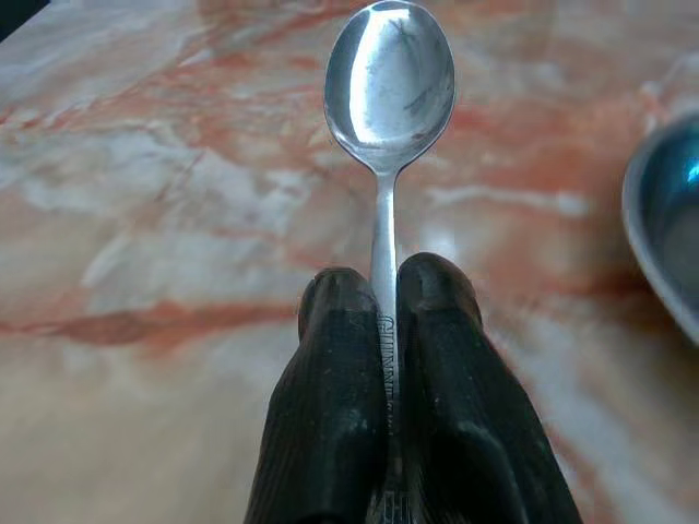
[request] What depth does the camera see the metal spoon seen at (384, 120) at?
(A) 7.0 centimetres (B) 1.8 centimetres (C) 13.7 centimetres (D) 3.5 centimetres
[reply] C
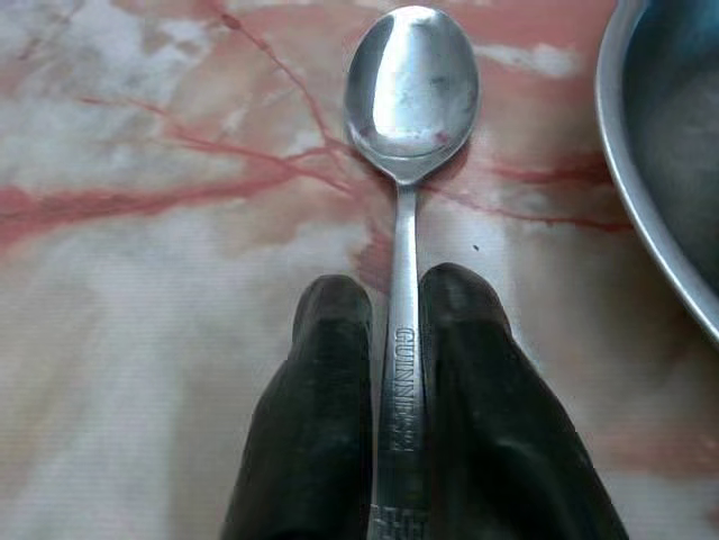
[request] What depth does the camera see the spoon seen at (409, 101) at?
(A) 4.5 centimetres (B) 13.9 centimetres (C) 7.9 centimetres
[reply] B
